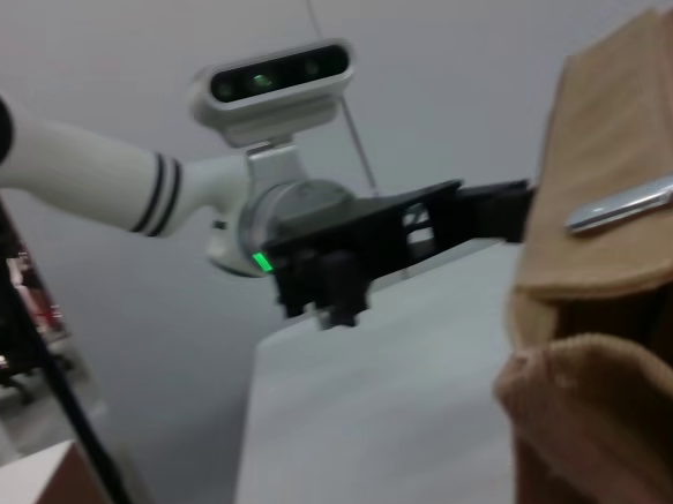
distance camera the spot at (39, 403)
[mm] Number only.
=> 3472
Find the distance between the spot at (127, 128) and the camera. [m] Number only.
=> 0.763
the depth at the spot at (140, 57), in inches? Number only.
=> 29.4
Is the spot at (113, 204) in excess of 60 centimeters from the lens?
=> Nope.
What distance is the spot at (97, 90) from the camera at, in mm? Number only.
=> 752
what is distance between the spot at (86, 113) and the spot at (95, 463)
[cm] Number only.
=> 111.7
